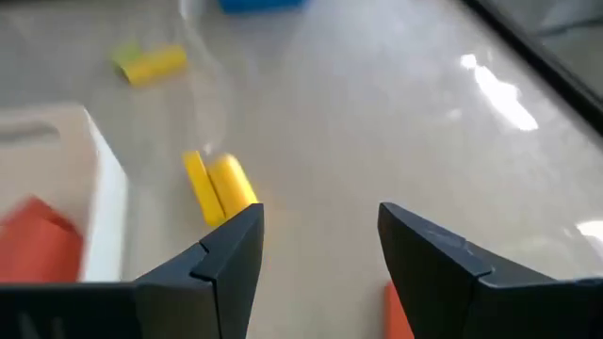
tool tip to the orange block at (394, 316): 148 mm
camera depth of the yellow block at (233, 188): 255 mm
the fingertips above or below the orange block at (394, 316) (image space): above
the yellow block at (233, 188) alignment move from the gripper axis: 66 mm to the left, 51 mm down
